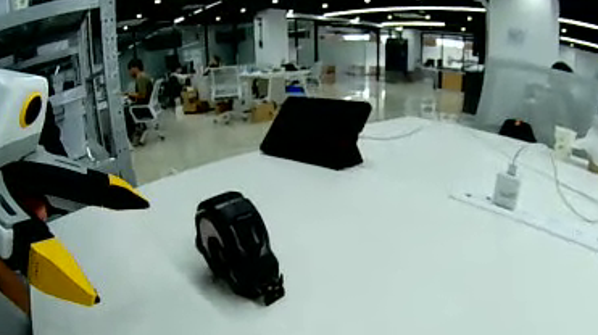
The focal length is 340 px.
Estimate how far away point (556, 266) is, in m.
0.333
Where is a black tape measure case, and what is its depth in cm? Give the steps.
Location: (232, 239)
Opposite edges: (215, 197), (256, 299)
Span in pixels = √((256 - 215)² + (299 - 197)²) = 110 px
Actual span ≈ 10.1 cm
Depth = focal length × actual span / span in pixels = 340 × 10.1 / 110 = 31.2 cm
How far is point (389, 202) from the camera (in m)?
0.503
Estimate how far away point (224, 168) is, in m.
0.663
